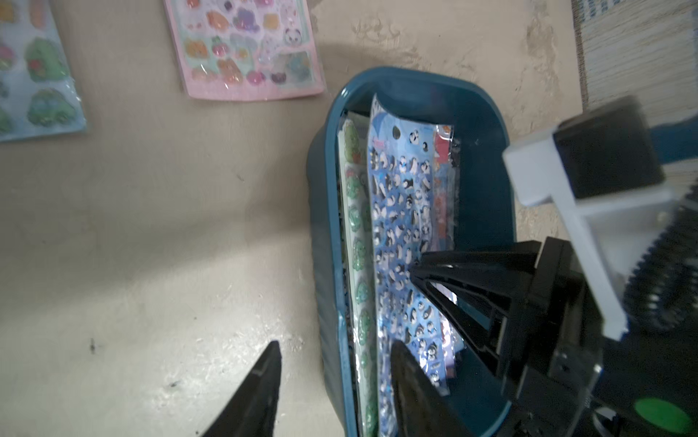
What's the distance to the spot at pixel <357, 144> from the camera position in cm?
16.3 centimeters, roughly.
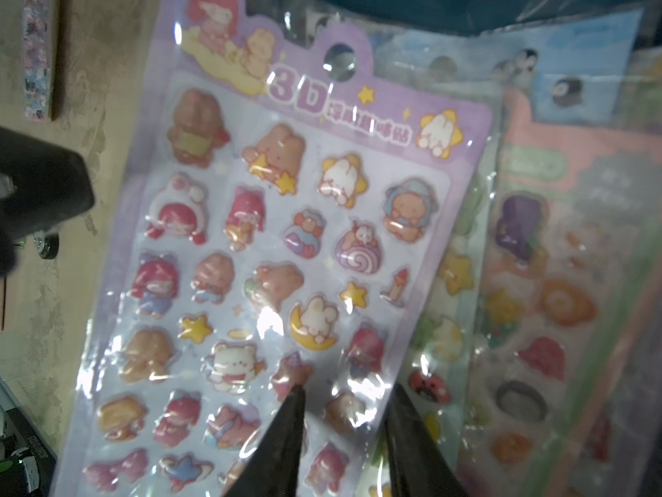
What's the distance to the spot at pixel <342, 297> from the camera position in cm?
9.6 centimeters, roughly.
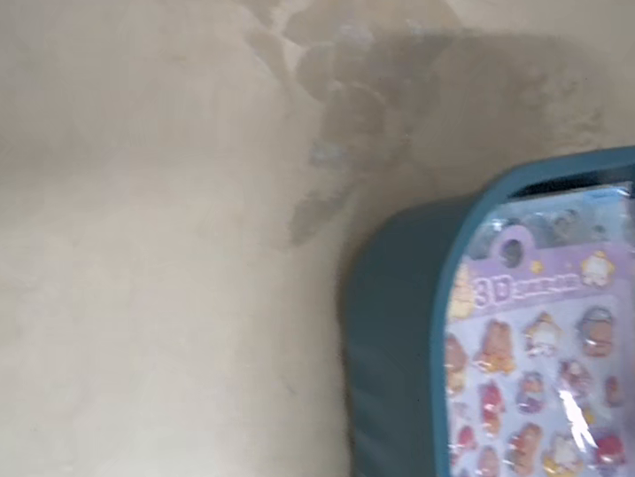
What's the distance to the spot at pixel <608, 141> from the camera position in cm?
30.8 centimeters, roughly.
